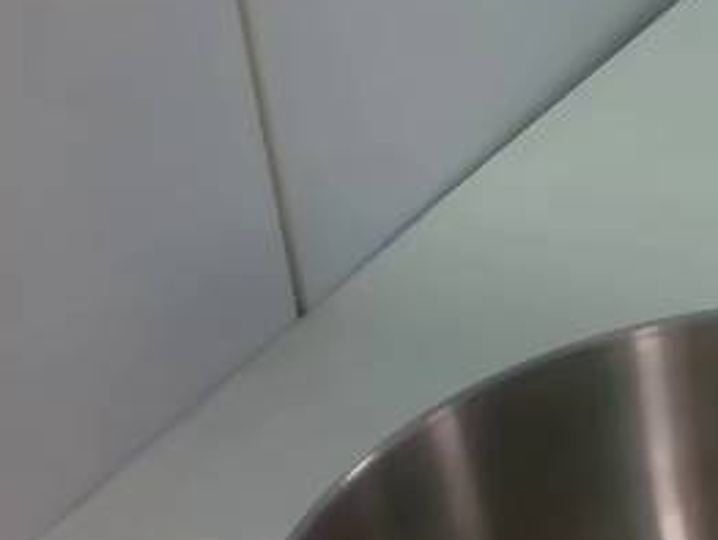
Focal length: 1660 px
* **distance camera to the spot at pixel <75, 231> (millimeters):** 501
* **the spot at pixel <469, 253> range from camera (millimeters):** 624
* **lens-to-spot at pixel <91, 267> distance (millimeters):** 509
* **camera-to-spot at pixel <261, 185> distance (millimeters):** 572
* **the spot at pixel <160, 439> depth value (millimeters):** 548
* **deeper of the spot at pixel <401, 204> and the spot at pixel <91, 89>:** spot at pixel <401, 204>
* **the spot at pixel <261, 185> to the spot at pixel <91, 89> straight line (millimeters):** 91
